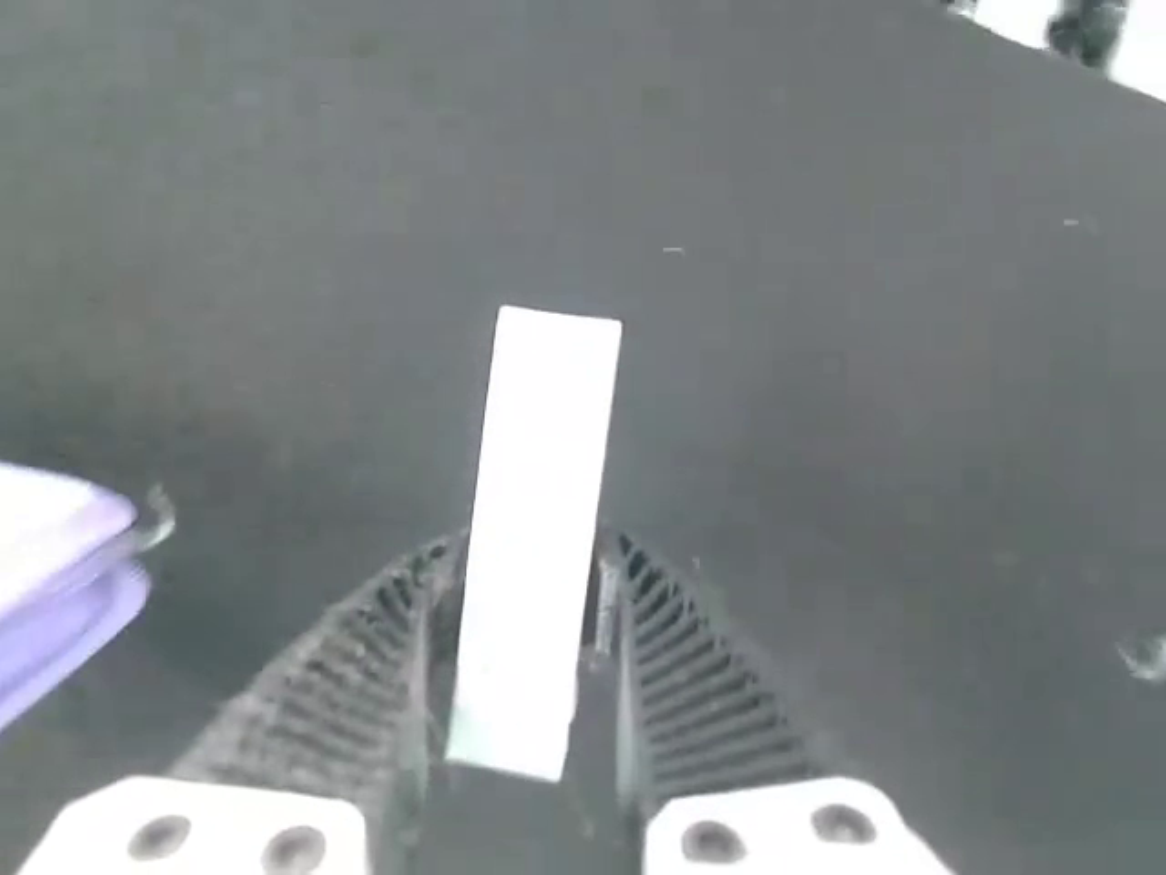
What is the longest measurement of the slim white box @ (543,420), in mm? 68 mm
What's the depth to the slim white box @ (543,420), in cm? 12.3 cm
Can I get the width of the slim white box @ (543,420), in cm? 1.8 cm
